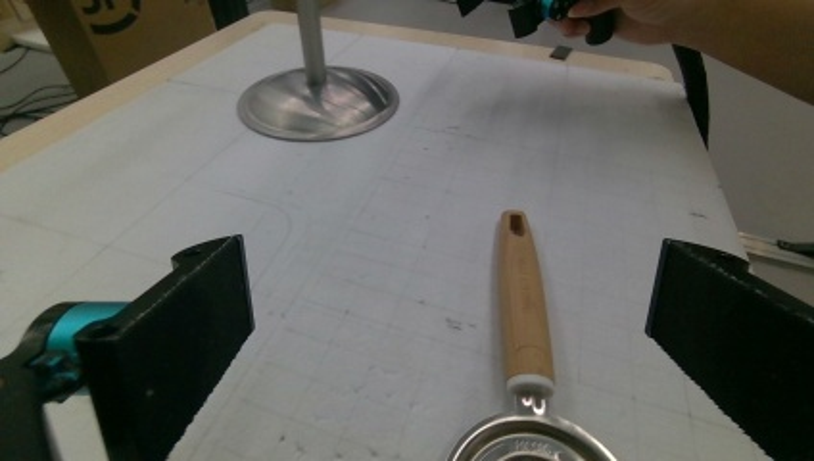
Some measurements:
### what is distance of the handle located at (525, 317) to the camera
Answer in centimeters. Reply in plain English.
The z-distance from the camera to the handle located at (525, 317) is 19.8 cm.

### Measure the width of the handle located at (525, 317) from the image. Answer in centimeters. Reply in plain English.
The physical width of the handle located at (525, 317) comes out to 2.2 cm.

